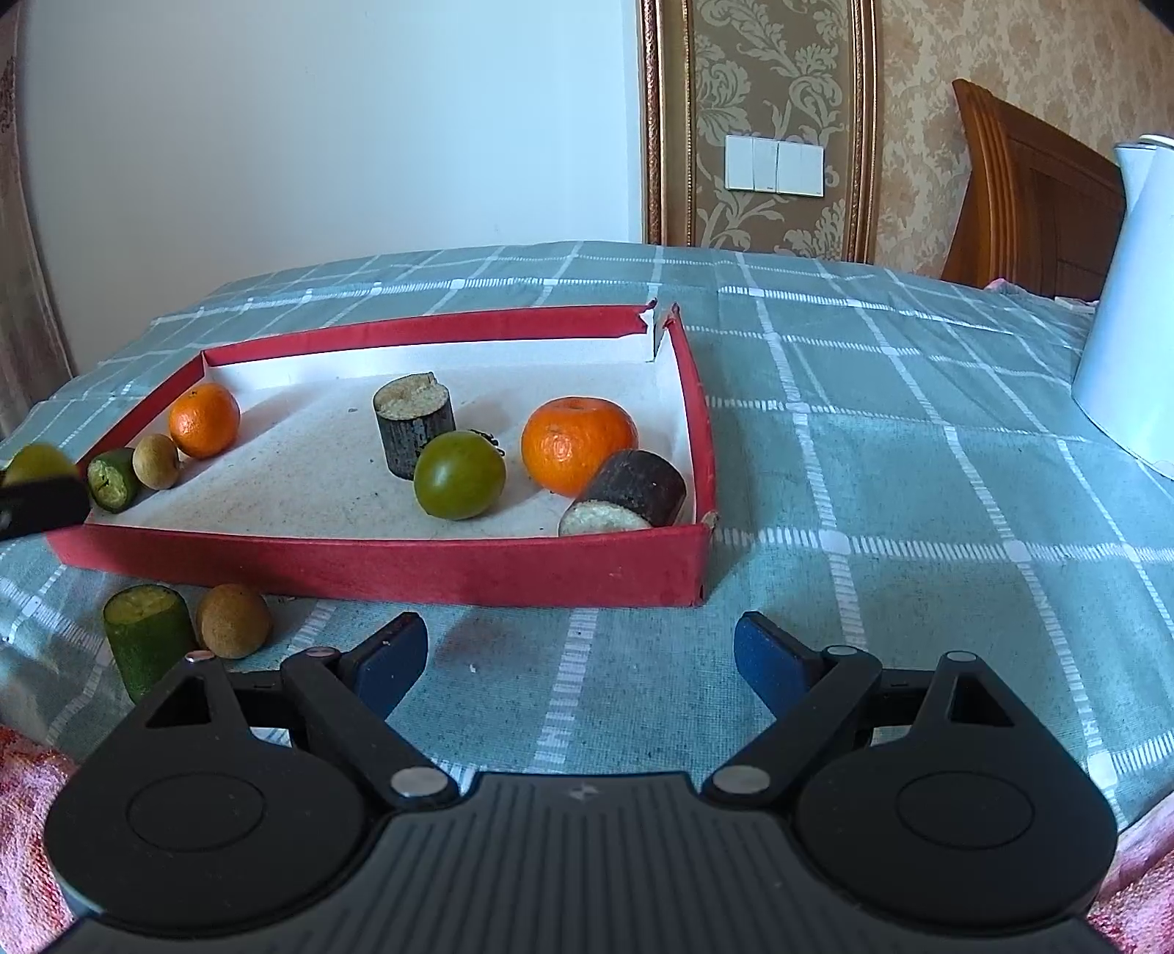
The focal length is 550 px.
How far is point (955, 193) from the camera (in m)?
0.784
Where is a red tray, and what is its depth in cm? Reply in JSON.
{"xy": [303, 511], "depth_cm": 21.8}
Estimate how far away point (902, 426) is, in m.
0.258
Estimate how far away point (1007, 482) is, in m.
0.217
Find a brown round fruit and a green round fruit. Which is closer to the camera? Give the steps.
Brown round fruit: at (234, 624), depth ≈ 14.8 cm
Green round fruit: at (458, 481), depth ≈ 19.4 cm
Depths: 14.8 < 19.4
Closer: brown round fruit
